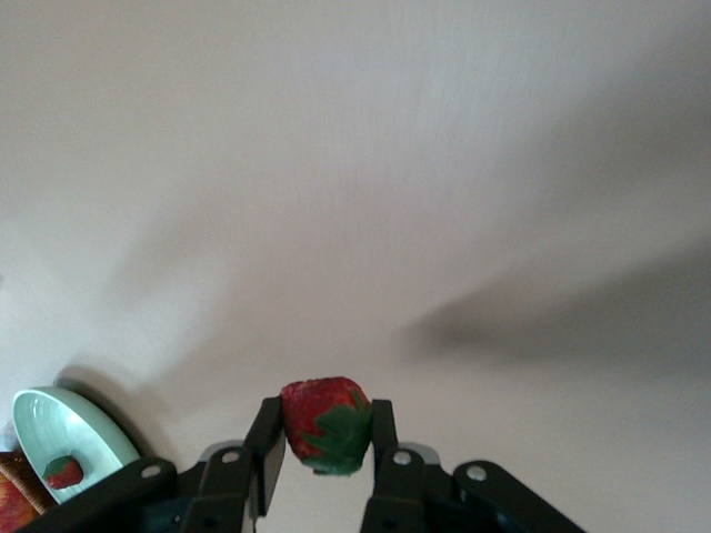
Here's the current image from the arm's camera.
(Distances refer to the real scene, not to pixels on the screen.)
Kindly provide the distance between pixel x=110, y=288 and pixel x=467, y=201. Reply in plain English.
approx 286 mm
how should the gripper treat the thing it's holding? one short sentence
Use a light grip so the soft fruit doesn't get bruised or crushed.
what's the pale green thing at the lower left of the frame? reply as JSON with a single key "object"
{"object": "bowl"}
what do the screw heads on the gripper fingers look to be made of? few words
silvery metal, probably steel
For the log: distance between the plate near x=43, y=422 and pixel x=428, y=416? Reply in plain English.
roughly 448 mm
